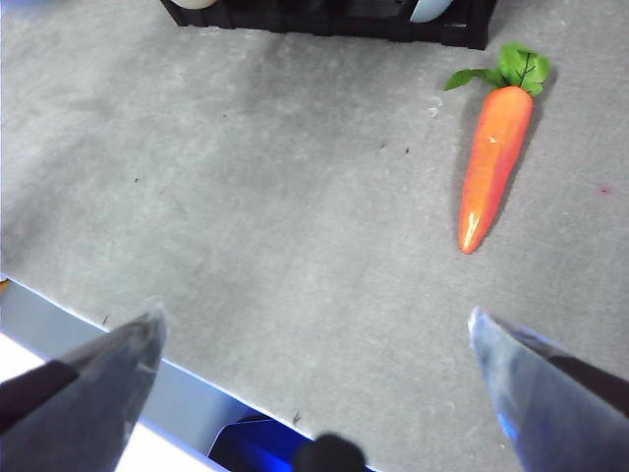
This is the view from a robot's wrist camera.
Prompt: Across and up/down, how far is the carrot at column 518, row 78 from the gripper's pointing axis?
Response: 0.166 m right / 0.060 m up.

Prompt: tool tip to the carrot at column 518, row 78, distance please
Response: 0.332 m.

